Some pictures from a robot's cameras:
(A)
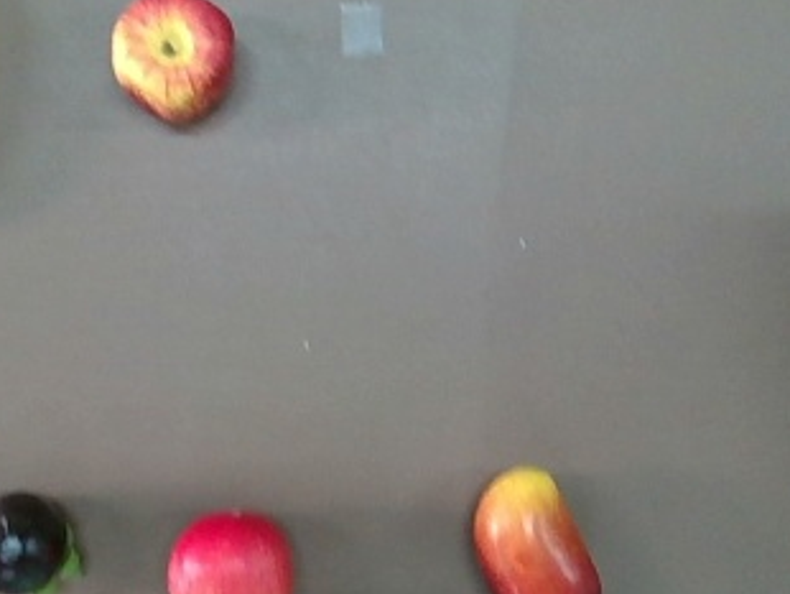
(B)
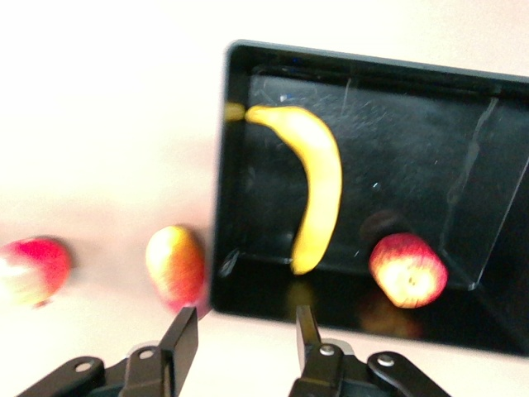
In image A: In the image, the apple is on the left.
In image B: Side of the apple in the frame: right.
